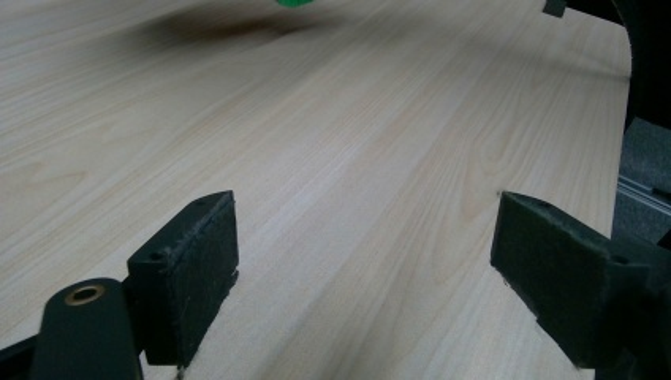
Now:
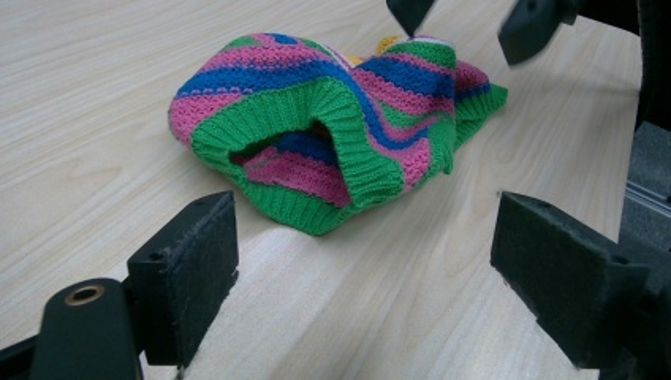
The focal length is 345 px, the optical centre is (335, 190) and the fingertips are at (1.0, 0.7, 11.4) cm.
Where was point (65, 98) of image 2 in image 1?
[26, 97]
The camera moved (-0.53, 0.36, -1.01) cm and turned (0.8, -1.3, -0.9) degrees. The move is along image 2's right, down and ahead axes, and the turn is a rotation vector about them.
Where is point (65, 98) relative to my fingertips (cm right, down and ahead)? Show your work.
Same point in image 1: (26, 97)
Lens distortion: small
Corrected for the turn = (26, 97) rotated by (-0.8, 1.3, 0.9) degrees = (42, 99)
Parallax in x = 42 − 65 = -23 px
Pixels from centre = 42 − 335 = -293 px
Depth = (focal length × move right − pixels from centre × move ahead) / parallax = (345 × (-0.53) − (-293) × (-1.01)) / (-23) = (-182.85 − 295.93) / (-23) = -478.78 / (-23) = 20.8 cm
Right of the camera ≈ -16.5 cm
Down from the camera ≈ -5.6 cm
From the fingertips = (right, down, depth) − fingertips = (-16.5, -5.6, 20.8) − (1.0, 0.7, 11.4) = (-17.5, -6.3, 9.4) cm
Would closing now pinch that exact spot? no
